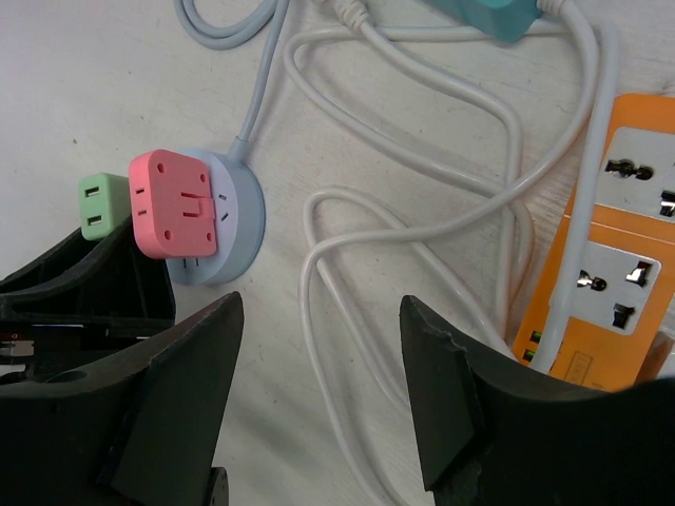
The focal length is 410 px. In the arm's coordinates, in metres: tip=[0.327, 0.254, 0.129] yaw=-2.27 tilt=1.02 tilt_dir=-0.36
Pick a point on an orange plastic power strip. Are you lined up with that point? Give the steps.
Orange plastic power strip: at (605, 355)
Going straight down, the gripper lands at: (417, 294)
Offset right in the picture: about 0.093 m
Offset up in the picture: about -0.024 m
Picture right, in the arm's axes = (cos(yaw), sin(yaw)) = (cos(-2.27), sin(-2.27)) = (-0.644, -0.765)
Picture up, in the arm's axes = (-sin(yaw), cos(yaw)) = (0.765, -0.644)
Move = offset right * picture right + offset up * picture up = 0.093 * (-0.644, -0.765) + (-0.024) * (0.765, -0.644) = (-0.078, -0.056) m
Goal = tip + move = (0.327, 0.254) + (-0.078, -0.056) = (0.249, 0.198) m
Length of the move = sqrt((-0.078)^2 + (-0.056)^2) = 0.096 m
Lined up (within 0.02 m)? 0.096 >= 0.02, so no
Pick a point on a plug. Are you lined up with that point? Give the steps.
Plug: at (101, 192)
Going straight down, the gripper lands at: (417, 294)
Offset right in the picture: about -0.169 m
Offset up in the picture: about 0.061 m
Picture right, in the arm's axes = (cos(yaw), sin(yaw)) = (cos(-2.27), sin(-2.27)) = (-0.644, -0.765)
Picture up, in the arm's axes = (-sin(yaw), cos(yaw)) = (0.765, -0.644)
Move = offset right * picture right + offset up * picture up = -0.169 * (-0.644, -0.765) + 0.061 * (0.765, -0.644) = (0.156, 0.090) m
Goal = tip + move = (0.327, 0.254) + (0.156, 0.090) = (0.483, 0.344) m
Length of the move = sqrt(0.156^2 + 0.090^2) = 0.180 m
Lined up (within 0.02 m)? 0.180 >= 0.02, so no
